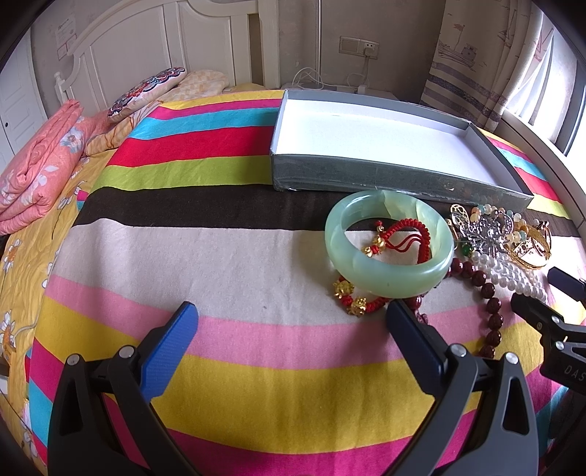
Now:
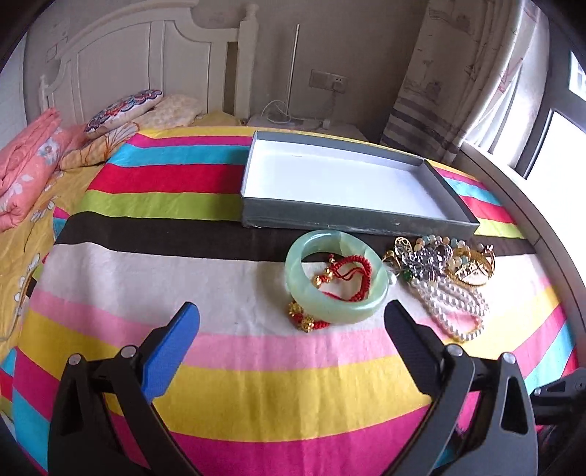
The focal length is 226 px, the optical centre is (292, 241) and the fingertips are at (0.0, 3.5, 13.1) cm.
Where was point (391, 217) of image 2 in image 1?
[444, 180]
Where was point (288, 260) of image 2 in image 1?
[328, 228]
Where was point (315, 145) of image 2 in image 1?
[354, 103]
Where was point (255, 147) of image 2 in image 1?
[286, 105]
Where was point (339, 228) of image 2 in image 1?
[388, 189]
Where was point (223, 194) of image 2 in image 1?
[251, 156]
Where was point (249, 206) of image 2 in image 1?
[281, 165]
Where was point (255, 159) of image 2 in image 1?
[286, 118]
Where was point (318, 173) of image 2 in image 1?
[358, 131]
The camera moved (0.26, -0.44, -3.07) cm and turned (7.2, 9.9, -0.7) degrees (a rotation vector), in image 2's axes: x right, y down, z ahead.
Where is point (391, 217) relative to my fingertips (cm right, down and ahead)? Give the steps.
Match in image 1: (444, 180)
Lens distortion: too large to triangulate
Depth ≈ 19.4 cm
Right of the camera ≈ 9.2 cm
Down from the camera ≈ -2.2 cm
From the fingertips = (right, down, depth) - fingertips = (9.2, -2.2, 19.4) - (0.0, 3.5, 13.1) = (9.2, -5.7, 6.3) cm
Would the fingertips close on that exact spot? no
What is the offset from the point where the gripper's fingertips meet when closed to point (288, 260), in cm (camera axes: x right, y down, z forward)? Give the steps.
Match in image 1: (328, 228)
Lens distortion: small
Corrected for the turn = (328, 228) rotated by (-7.2, -9.9, 0.7) degrees = (289, 257)
Parallax in y = 257 - 260 = -3 px, too small to triangulate
Depth ≈ 15.1 cm
Right of the camera = (x - centre x) · depth / focal length = (288 - 292) · 15.1 / 226 = -0.3 cm
Down from the camera = (y - centre y) · depth / focal length = (260 - 241) · 15.1 / 226 = 1.3 cm
From the fingertips = (right, down, depth) - fingertips = (-0.3, 1.3, 15.1) - (0.0, 3.5, 13.1) = (-0.3, -2.2, 2.0) cm
Would the fingertips close on that exact spot? no
